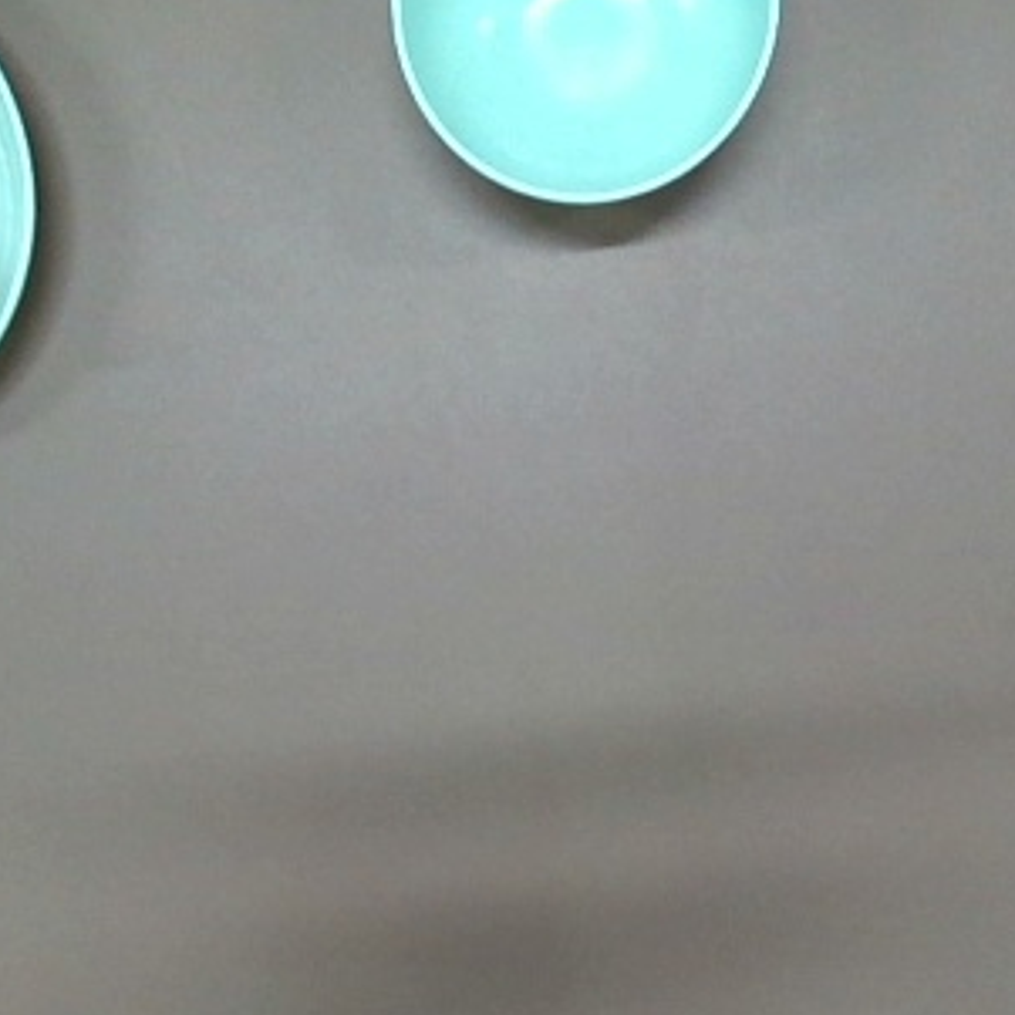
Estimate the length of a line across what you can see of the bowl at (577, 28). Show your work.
True size ≈ 13.4 cm
Opposite edges: (396, 28), (777, 28)
Size in the image = 777 − 396 = 381 px
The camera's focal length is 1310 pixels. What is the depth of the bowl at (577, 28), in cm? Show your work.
Depth = focal length × true size ÷ size in the image = 1310 × 13.4 ÷ 381 = 46.1 cm
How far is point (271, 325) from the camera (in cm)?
52.0
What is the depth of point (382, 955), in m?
0.563
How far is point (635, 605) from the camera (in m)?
0.538
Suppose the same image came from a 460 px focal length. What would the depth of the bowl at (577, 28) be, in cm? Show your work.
Depth = focal length × true size ÷ size in the image = 460 × 13.4 ÷ 381 = 16.2 cm
